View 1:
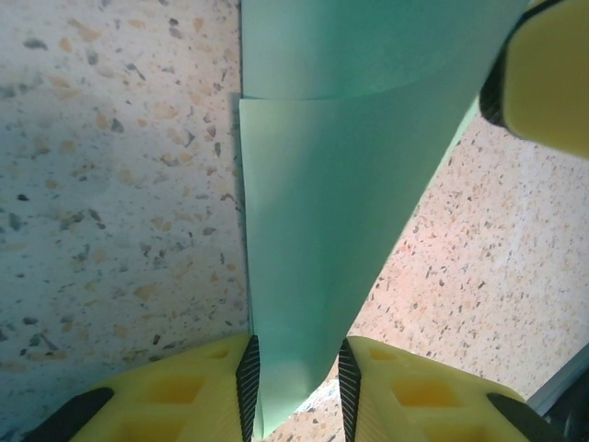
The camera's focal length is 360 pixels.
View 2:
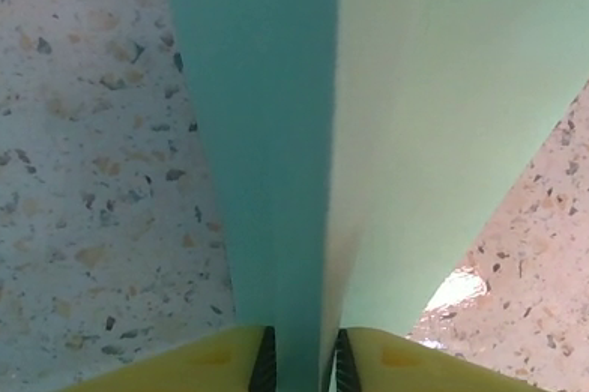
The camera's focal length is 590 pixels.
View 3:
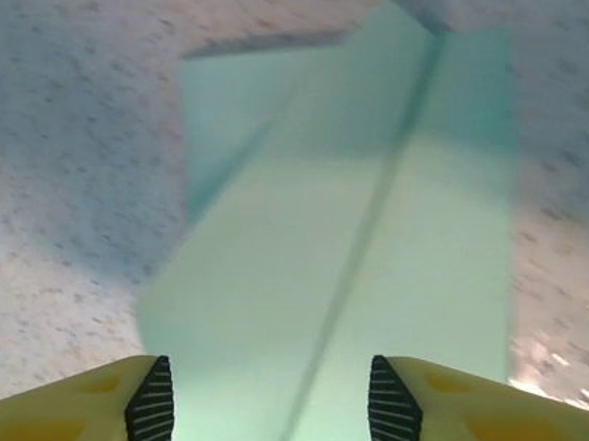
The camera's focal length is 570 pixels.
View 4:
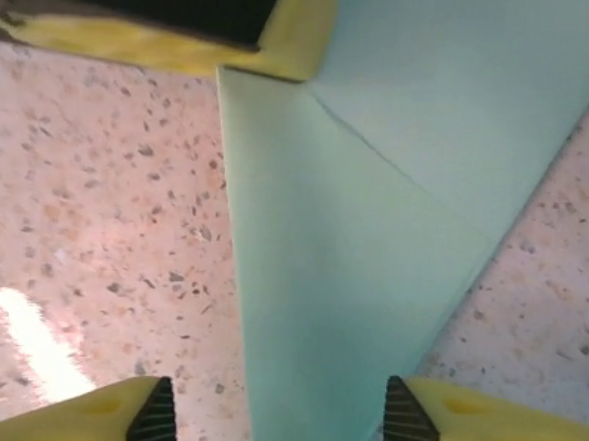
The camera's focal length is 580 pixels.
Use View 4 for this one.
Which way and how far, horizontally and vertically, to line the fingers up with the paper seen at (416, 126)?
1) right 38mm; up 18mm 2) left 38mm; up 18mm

1

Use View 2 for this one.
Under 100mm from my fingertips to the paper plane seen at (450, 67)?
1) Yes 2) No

1

